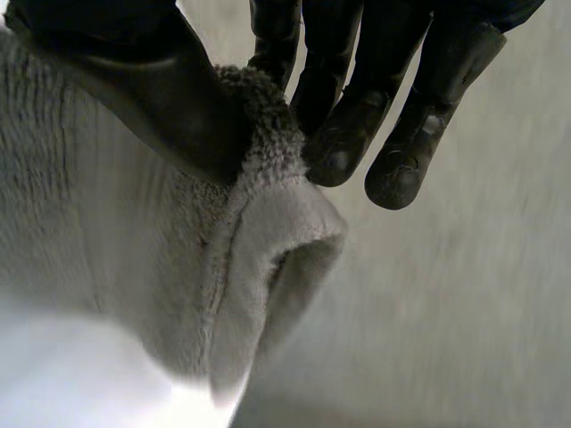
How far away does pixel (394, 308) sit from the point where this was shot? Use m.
0.641 m
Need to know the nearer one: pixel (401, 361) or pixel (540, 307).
pixel (540, 307)
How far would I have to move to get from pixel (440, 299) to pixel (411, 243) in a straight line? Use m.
0.117 m
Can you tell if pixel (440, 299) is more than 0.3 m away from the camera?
yes
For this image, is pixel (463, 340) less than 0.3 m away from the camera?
no
